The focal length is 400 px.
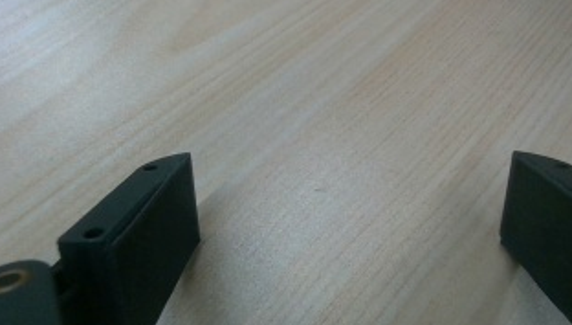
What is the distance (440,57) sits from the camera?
129 millimetres

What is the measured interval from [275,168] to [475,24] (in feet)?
0.293

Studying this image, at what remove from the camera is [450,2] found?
141 mm

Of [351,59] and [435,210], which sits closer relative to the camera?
[435,210]

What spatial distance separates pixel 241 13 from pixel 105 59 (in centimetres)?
4.9

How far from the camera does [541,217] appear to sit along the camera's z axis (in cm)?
7.4

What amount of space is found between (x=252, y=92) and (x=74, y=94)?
5.7 centimetres

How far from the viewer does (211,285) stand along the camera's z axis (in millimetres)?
101

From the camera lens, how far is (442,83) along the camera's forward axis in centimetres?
12.4

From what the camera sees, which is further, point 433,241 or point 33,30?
point 33,30

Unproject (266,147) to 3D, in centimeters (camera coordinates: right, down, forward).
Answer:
(-0.5, -0.4, 11.8)

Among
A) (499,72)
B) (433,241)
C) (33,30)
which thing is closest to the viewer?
(433,241)

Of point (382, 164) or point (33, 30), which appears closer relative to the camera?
point (382, 164)

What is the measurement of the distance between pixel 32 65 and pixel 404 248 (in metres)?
0.132

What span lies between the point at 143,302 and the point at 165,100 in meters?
0.074

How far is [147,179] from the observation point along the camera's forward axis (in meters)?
0.079

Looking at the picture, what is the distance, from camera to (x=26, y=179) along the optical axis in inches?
4.66

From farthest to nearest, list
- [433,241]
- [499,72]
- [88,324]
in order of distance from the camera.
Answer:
[499,72], [433,241], [88,324]

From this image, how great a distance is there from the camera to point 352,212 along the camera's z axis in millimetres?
107

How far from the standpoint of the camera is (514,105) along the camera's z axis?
0.119 m

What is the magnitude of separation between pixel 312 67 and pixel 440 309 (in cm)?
8.1

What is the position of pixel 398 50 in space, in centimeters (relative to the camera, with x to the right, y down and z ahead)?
(3.9, -3.8, 13.2)

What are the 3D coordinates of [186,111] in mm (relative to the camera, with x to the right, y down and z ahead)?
(-31, -16, 126)
